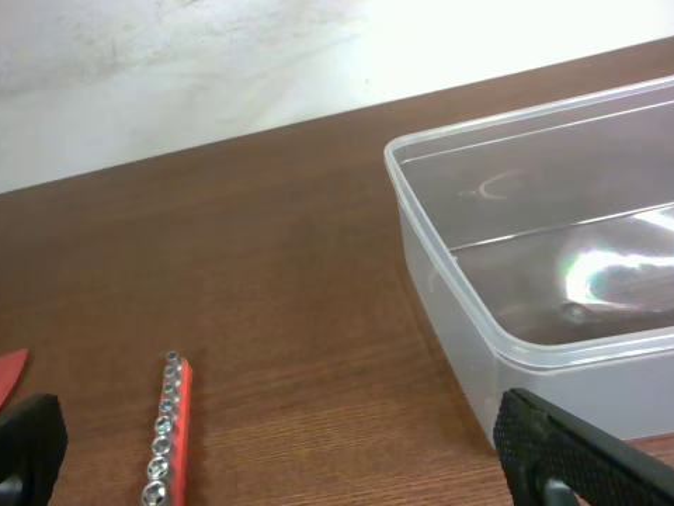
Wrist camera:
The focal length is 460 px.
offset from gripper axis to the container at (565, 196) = 20.2cm right; 3.3cm down
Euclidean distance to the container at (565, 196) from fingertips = 31.5cm
